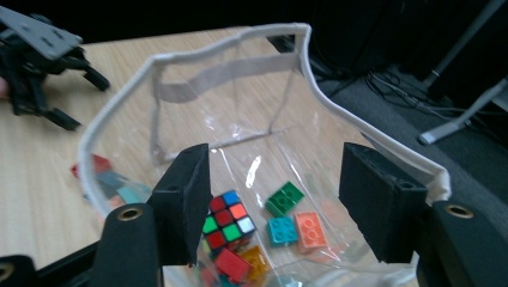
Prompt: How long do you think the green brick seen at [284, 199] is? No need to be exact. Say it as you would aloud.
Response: fifty-three millimetres

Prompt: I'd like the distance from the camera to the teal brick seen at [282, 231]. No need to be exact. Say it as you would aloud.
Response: three hundred twenty-nine millimetres

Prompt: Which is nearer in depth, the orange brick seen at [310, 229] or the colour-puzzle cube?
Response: the colour-puzzle cube

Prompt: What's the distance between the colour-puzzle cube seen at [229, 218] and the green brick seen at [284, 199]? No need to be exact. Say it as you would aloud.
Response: ninety-eight millimetres

